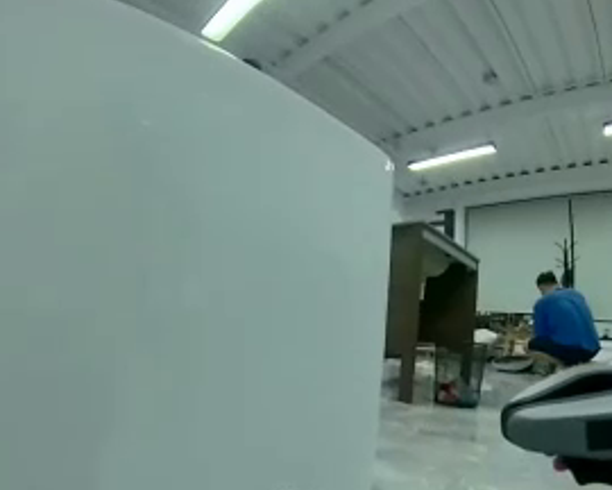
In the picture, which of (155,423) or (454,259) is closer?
(155,423)

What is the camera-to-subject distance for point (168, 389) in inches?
10.50

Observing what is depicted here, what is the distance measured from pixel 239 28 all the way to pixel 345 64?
3.469ft

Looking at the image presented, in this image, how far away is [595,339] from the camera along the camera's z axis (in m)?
2.21

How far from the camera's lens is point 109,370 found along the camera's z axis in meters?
0.23

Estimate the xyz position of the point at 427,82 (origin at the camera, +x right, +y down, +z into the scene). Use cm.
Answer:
(123.7, -170.4, 344.7)

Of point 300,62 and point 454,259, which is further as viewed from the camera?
point 300,62

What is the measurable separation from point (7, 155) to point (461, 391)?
4.795 feet

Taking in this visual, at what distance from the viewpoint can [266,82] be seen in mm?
389

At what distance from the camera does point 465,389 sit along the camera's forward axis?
1217mm

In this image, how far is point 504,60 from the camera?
291.1 cm

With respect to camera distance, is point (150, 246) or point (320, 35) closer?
point (150, 246)

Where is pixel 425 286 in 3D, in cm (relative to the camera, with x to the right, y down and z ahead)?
(70.2, 23.1, 196.6)

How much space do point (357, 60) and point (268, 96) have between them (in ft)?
10.94

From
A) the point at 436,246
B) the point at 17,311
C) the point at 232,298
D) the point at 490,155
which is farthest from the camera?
the point at 490,155

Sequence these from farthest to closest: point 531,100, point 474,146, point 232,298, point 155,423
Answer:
point 474,146, point 531,100, point 232,298, point 155,423

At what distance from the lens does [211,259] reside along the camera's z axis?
318 millimetres

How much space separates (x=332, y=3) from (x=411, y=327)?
8.712 ft

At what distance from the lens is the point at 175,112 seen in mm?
305

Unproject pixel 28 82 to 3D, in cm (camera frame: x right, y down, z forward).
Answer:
(-20.4, -13.4, 21.4)

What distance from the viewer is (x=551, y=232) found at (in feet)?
15.14

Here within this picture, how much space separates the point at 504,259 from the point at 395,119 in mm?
2733

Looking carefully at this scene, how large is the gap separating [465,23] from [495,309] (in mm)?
3941
